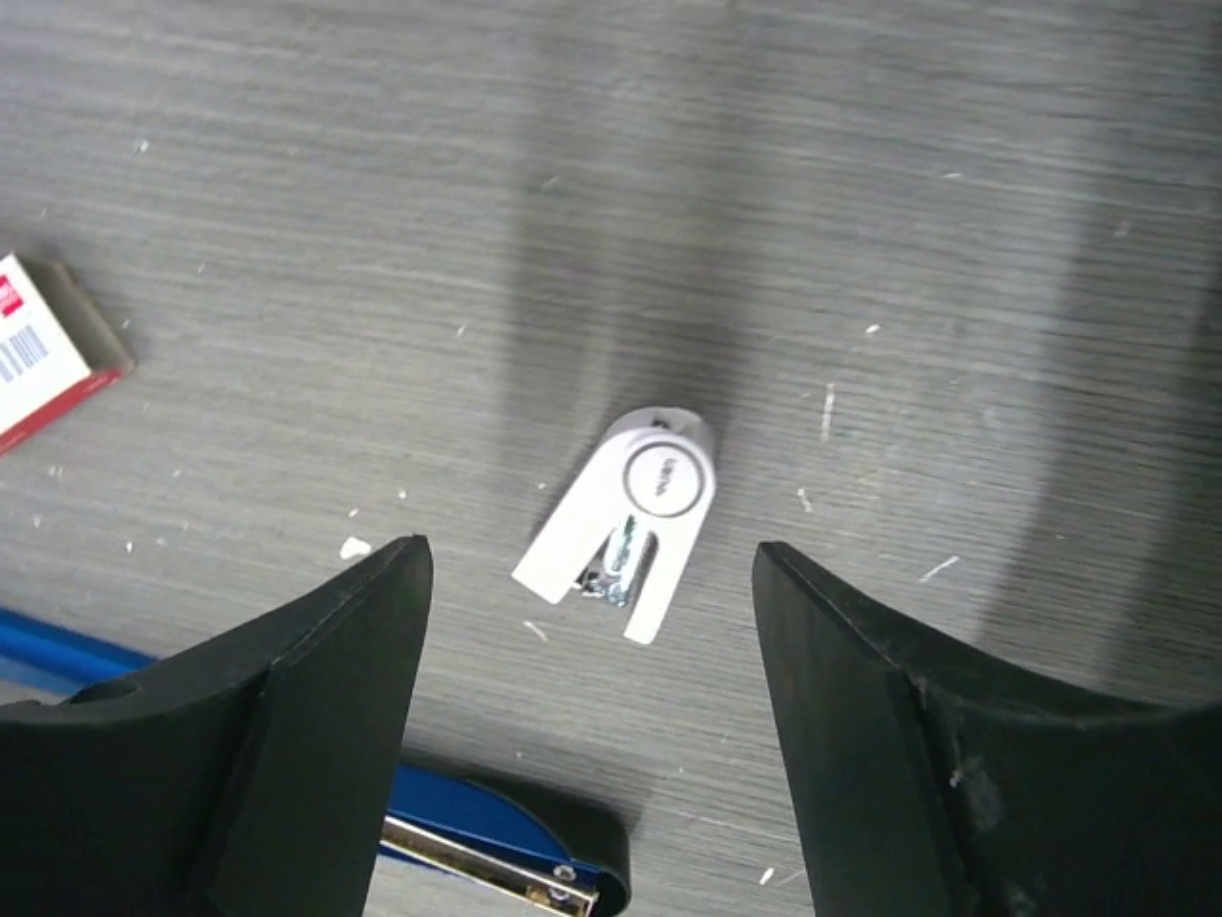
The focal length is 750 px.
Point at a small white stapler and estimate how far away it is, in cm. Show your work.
Location: (634, 511)
Edge pixels: (588, 595), (674, 409)
Apparent span = sqrt((674 - 588)^2 + (595 - 409)^2) = 205 px
Physical span: about 5.9 cm
Distance = focal length * physical span / apparent span = 750 * 5.9 / 205 = 21.6 cm
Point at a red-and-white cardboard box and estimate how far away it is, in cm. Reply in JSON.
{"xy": [62, 352], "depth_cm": 21.4}
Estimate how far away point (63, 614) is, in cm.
26.9
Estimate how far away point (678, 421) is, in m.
0.20
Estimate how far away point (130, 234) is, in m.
0.22
